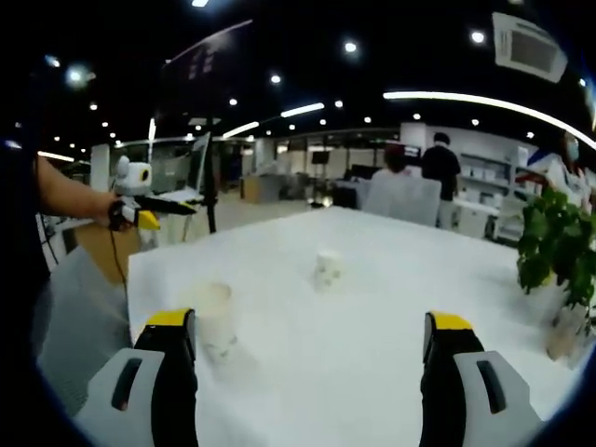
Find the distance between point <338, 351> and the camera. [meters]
0.248 meters from the camera.
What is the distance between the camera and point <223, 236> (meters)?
Looks like 0.703 meters.
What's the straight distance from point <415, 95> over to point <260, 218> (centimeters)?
Estimated: 389.6 centimeters.
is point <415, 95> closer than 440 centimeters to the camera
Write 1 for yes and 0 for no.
1
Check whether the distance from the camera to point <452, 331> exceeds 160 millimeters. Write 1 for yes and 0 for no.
0
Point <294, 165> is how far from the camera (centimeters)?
That's 556.0 centimeters.
